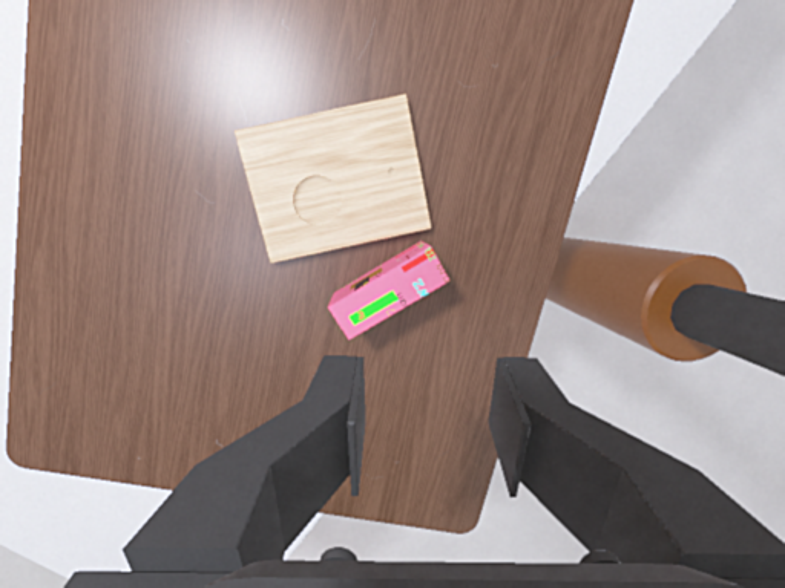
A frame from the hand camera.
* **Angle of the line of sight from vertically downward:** 12°
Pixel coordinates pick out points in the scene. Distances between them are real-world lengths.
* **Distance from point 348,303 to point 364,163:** 4.1 inches
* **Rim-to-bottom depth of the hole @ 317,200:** 0.2 inches
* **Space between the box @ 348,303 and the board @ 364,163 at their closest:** 0.4 inches
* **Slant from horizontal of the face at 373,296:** 0°
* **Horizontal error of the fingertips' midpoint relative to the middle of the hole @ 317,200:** 3.2 inches
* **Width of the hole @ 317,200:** 1.4 inches
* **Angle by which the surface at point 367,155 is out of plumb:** 90°
